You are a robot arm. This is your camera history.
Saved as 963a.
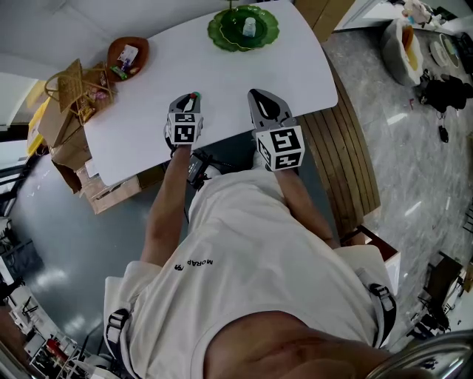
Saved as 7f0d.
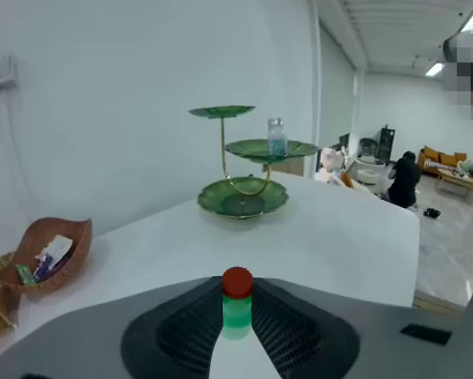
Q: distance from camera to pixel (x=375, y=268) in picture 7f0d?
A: 0.259 metres
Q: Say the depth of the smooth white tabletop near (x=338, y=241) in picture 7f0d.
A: 0.343 metres
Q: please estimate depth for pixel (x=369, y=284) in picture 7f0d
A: 0.232 metres
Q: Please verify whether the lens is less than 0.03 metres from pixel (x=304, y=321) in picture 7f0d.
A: No
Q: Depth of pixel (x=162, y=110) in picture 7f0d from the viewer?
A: 0.556 metres
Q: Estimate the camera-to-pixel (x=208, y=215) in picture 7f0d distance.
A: 0.482 metres
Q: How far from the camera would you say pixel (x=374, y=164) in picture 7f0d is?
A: 3.016 metres
